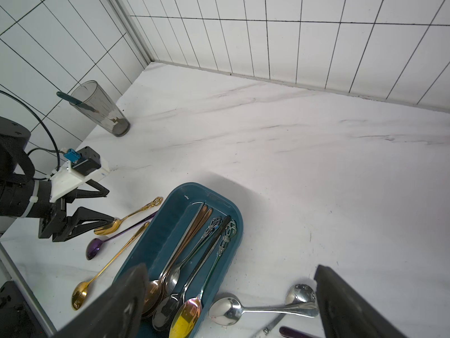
Operator: For a viewer looking at a mirror reflection of this photo, which item sits on the right-hand side, the silver spoon at 227,310 or the purple handle at 139,222?
Robot: the purple handle
Operator: Which of the purple handle at 139,222 or the silver spoon at 227,310 leaves more empty space between itself and the top of the image?
Robot: the silver spoon
Operator: Looking through the camera, which side of the silver spoon at 227,310 does the purple handle at 139,222 sit on, right or left?
Robot: left
